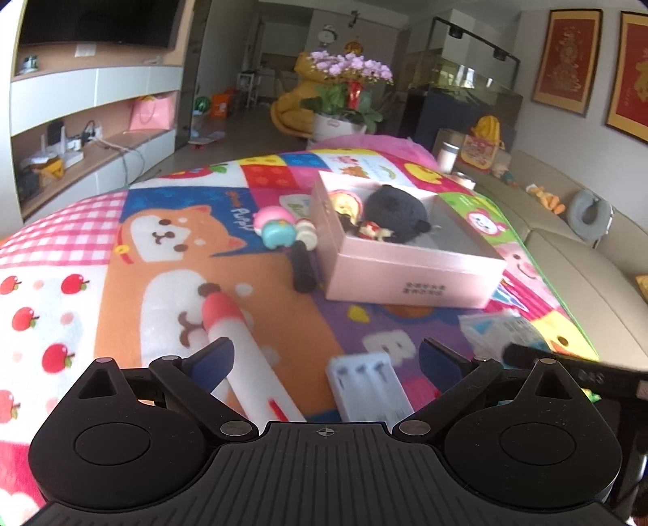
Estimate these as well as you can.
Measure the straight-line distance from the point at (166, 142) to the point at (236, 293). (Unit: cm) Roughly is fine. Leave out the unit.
217

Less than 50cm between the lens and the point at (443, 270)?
yep

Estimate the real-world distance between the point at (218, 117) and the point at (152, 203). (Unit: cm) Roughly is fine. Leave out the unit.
394

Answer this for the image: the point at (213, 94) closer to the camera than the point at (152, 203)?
nope

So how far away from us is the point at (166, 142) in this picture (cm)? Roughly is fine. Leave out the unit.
189

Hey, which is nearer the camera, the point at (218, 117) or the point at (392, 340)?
point at (392, 340)

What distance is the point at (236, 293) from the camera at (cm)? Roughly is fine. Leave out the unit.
27

